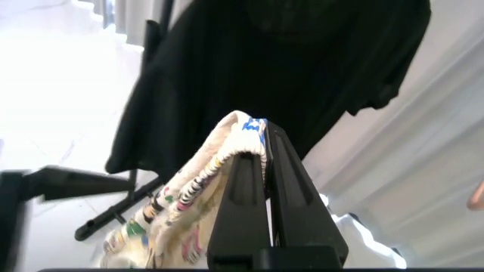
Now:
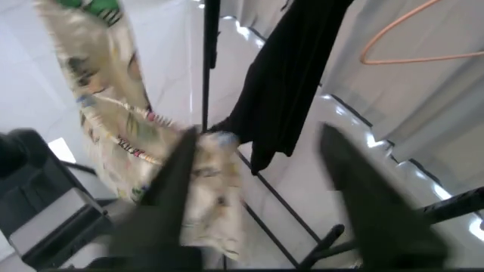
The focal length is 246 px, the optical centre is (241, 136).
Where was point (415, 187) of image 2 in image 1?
[352, 237]
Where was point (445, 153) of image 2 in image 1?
[374, 203]
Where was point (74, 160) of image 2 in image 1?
out of view
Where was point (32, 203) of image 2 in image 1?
out of view
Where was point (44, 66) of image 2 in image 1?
out of view
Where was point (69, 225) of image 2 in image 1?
out of view
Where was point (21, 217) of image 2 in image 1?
out of view
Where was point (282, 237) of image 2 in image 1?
out of view
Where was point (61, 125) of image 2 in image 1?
out of view
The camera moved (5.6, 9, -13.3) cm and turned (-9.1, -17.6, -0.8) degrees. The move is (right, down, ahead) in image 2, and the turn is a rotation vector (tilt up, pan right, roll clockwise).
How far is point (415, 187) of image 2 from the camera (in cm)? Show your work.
Same point in image 1: (352, 237)
Lens distortion: small
Corrected for the turn = (352, 237) rotated by (9.1, 17.6, 0.8) degrees = (449, 212)
Parallax in x = 449 - 415 = 34 px
Pixels from centre = 449 - 241 = 208 px
Depth = (focal length * move right - pixels from centre * move ahead) / parallax = (246 * 5.6 - 208 * (-13.3)) / 34 = (1377.6 - (-2766.4)) / 34 = 4144 / 34 = 121.9 cm
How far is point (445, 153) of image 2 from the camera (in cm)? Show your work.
Same point in image 1: (374, 203)
Lens distortion: small
Corrected for the turn = (374, 203) rotated by (9.1, 17.6, 0.8) degrees = (487, 177)
Parallax in x = 487 - 445 = 42 px
Pixels from centre = 487 - 241 = 246 px
Depth = (focal length * move right - pixels from centre * move ahead) / parallax = (246 * 5.6 - 246 * (-13.3)) / 42 = (1377.6 - (-3271.8)) / 42 = 4649.4 / 42 = 110.7 cm
